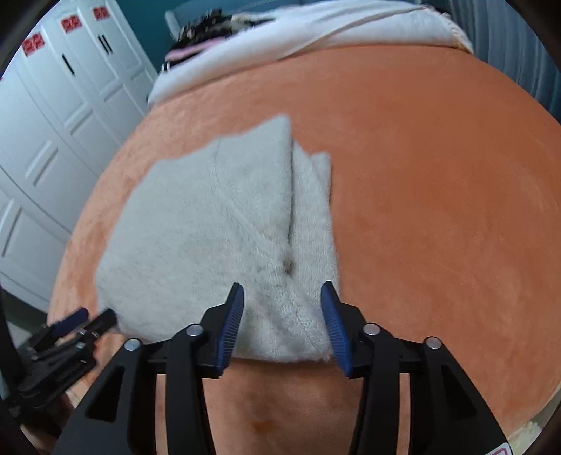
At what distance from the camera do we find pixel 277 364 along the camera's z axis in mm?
147

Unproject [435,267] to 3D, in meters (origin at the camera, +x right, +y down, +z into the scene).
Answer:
(0.132, 0.028, 0.152)

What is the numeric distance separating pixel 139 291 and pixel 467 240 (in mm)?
301

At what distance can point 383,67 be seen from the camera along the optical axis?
385 mm

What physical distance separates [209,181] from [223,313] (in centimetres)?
13.6

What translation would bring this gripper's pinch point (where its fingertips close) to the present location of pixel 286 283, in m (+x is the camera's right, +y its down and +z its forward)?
(0.002, -0.006, 0.005)

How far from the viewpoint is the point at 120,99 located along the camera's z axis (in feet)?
3.48

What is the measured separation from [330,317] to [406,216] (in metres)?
0.14

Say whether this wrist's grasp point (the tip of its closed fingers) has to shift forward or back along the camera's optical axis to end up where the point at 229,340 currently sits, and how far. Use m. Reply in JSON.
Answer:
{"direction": "back", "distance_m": 0.043}

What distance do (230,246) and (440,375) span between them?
0.468 ft

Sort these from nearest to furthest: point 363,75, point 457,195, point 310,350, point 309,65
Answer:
point 310,350 < point 457,195 < point 363,75 < point 309,65

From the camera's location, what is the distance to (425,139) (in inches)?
9.11

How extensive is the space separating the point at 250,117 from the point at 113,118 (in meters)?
1.47

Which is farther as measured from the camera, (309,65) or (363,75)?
(309,65)

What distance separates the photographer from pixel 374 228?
187 mm

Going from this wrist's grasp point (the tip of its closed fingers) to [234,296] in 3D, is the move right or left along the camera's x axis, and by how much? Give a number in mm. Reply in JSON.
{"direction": "left", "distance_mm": 25}

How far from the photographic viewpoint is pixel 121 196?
1.177 feet

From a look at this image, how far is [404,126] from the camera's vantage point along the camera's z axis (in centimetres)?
25.3

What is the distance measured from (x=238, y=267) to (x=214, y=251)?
0.97 inches

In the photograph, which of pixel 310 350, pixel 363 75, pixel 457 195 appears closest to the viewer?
pixel 310 350

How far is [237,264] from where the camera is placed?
0.14 m

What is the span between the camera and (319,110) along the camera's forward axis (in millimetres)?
315

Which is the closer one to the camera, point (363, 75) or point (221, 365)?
point (221, 365)

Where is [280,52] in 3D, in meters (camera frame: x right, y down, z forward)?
(-0.006, -0.672, 0.589)

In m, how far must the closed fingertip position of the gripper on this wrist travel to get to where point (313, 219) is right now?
0.06

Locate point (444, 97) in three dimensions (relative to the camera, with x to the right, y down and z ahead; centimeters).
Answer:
(32.7, -27.7, 27.6)

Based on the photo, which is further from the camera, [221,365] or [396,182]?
[396,182]
